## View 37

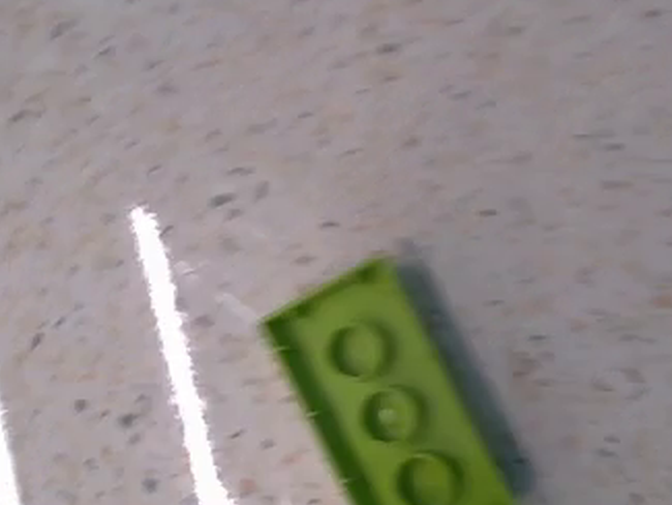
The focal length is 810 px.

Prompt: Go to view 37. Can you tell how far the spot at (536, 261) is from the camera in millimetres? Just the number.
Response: 181

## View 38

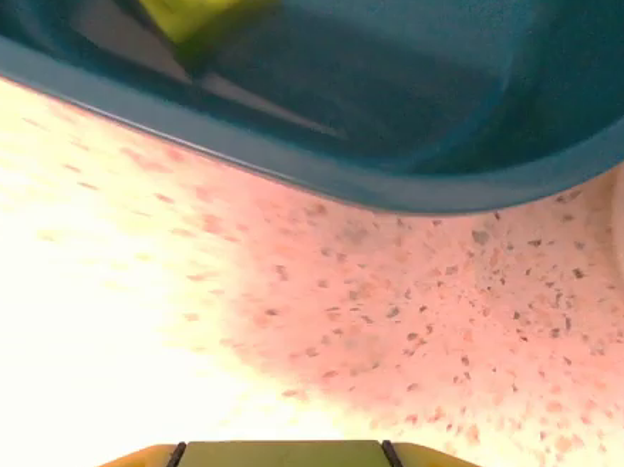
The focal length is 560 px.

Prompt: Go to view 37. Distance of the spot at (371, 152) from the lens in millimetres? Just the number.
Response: 194

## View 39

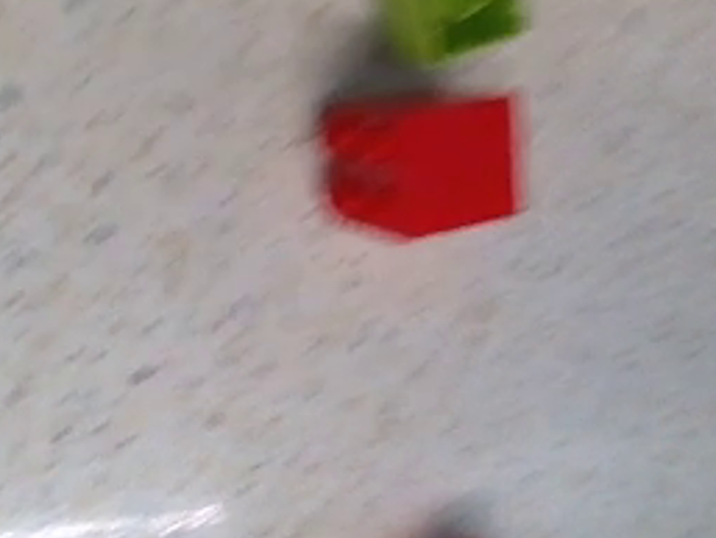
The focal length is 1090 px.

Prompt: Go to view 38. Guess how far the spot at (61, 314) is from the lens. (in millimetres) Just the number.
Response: 143

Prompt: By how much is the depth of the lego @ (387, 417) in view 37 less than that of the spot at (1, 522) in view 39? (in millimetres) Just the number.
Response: 78

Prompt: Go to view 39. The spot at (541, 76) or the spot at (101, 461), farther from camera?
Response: spot at (541, 76)

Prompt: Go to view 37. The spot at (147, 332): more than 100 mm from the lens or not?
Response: Yes.

